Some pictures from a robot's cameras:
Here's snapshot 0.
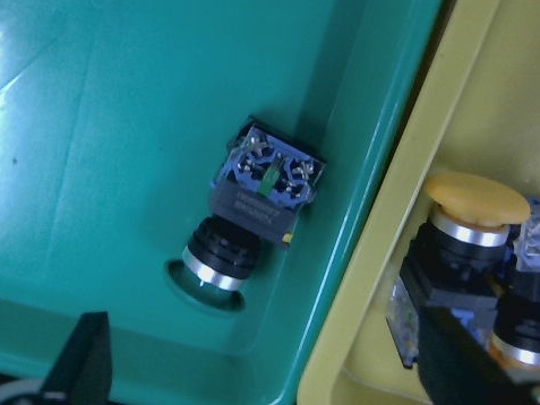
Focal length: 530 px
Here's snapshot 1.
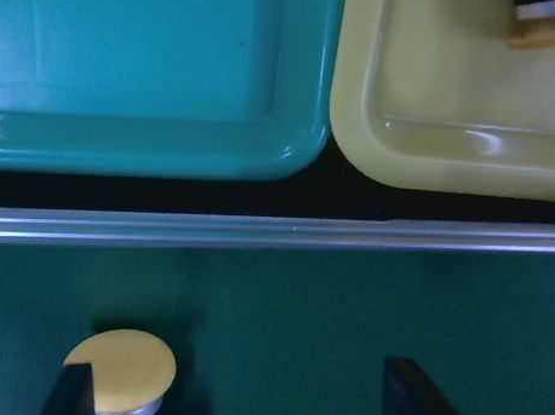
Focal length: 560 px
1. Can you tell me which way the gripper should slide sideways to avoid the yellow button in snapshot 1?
Right
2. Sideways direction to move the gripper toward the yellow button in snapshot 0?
Right
